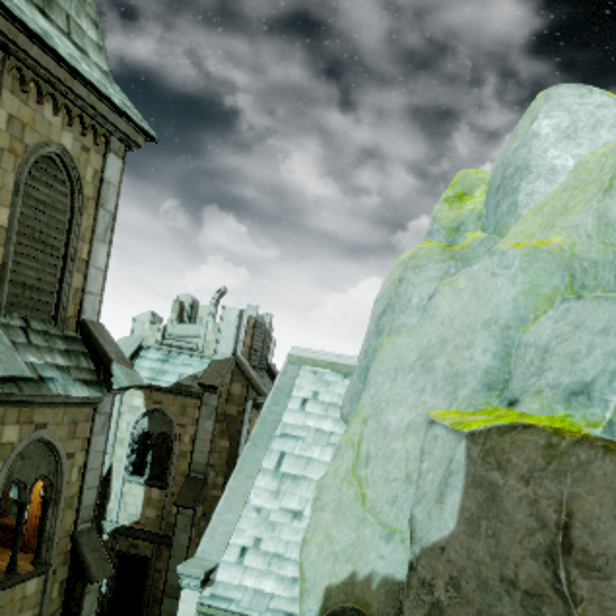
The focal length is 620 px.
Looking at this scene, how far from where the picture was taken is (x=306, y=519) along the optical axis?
50.5 ft

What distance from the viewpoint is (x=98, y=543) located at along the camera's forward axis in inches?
597

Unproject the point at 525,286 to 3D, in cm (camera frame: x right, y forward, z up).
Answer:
(204, 579, 16)

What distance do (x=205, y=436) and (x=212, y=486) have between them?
2123 mm

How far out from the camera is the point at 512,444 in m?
4.15

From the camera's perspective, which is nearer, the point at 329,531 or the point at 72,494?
the point at 329,531

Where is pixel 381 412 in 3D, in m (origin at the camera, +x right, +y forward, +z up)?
(0.84, 6.84, -1.21)

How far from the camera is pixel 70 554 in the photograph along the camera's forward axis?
1457cm

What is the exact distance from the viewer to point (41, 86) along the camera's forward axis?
13663 mm

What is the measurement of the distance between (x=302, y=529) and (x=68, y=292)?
7907mm

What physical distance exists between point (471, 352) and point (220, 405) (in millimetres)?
19967

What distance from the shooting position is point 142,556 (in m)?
24.3

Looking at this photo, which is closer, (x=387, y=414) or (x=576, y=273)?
(x=576, y=273)

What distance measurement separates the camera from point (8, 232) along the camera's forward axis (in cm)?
1307

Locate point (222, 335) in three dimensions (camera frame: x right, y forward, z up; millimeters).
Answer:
(-3402, 25798, -1313)

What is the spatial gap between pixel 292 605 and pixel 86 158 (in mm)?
11231

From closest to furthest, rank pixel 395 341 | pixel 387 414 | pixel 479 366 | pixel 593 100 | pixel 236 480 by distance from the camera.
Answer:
pixel 479 366 → pixel 387 414 → pixel 395 341 → pixel 593 100 → pixel 236 480

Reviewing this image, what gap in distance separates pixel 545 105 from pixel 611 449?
7167mm

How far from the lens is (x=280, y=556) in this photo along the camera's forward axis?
14619mm

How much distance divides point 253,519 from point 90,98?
1037 centimetres

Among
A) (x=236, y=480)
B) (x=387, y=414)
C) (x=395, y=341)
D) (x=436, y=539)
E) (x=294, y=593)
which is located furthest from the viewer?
(x=236, y=480)

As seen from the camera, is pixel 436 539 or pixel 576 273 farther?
pixel 576 273

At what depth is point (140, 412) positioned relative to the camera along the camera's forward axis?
998 inches
